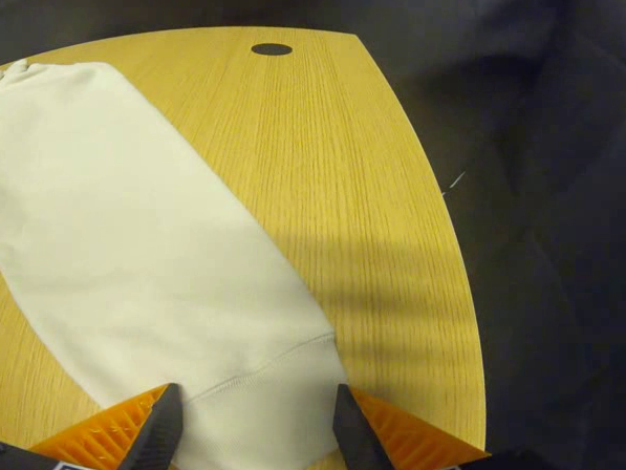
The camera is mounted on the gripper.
**Question:** Let me know the depth of the light wooden tabletop at (x=361, y=219). No need to be exact.
**Answer:** 22cm

**Question:** Between the point at (x=255, y=148) and the cream long-sleeved cotton garment at (x=89, y=219), which is further from where the shot was taken?
**Answer:** The point at (x=255, y=148)

**Question:** Which is farther from the spot the photo was taken from, the point at (x=146, y=177) or the point at (x=201, y=460)?
**Answer:** The point at (x=146, y=177)

